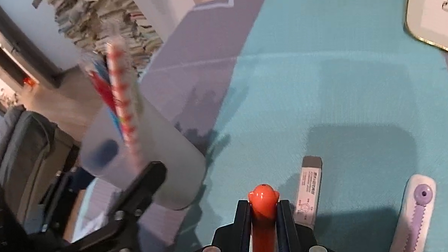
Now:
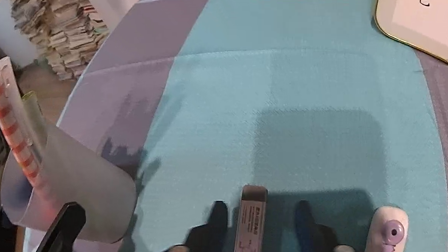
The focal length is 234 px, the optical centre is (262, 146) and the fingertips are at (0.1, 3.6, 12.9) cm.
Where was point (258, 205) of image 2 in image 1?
[315, 171]
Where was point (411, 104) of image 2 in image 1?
[438, 96]
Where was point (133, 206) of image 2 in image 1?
[202, 178]
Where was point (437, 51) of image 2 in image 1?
out of view
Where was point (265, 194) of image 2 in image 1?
[320, 163]
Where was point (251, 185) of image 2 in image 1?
[309, 156]
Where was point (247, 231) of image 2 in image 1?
[306, 191]
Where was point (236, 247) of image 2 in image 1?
[296, 204]
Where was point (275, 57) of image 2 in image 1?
[323, 57]
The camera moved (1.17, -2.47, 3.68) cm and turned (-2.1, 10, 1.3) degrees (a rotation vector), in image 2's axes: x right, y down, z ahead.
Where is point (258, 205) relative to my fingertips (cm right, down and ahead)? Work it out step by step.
In image 1: (315, 171)
Lens distortion: small
Without the rotation = (315, 171) rotated by (2.1, -10, -1.3) degrees = (274, 161)
Disparity in y = 161 - 205 = -44 px
Pixels from centre = 161 - 146 = 15 px
Depth = (focal length * move down - pixels from centre * move ahead) / disparity = (234 * (-2.47) - 15 * 3.68) / (-44) = (-577.98 - 55.2) / (-44) = -633.18 / (-44) = 14.4 cm
Right of the camera = (x - centre x) * depth / focal length = (258 - 262) * 14.4 / 234 = -0.2 cm
Down from the camera = (y - centre y) * depth / focal length = (205 - 146) * 14.4 / 234 = 3.6 cm
Offset = (right, down, depth) - fingertips = (-0.2, 3.6, 14.4) - (0.1, 3.6, 12.9) = (-0.3, 0.0, 1.5) cm
If I closed now, would that point be between the fingertips? maybe
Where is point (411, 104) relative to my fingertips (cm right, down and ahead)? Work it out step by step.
In image 1: (438, 96)
Lens distortion: too large to triangulate
Depth ≈ 16.7 cm
Right of the camera ≈ 12.6 cm
Down from the camera ≈ -3.6 cm
Offset = (right, down, depth) - fingertips = (12.6, -3.6, 16.7) - (0.1, 3.6, 12.9) = (12.5, -7.2, 3.8) cm
If I closed now, would that point be between the fingertips? no
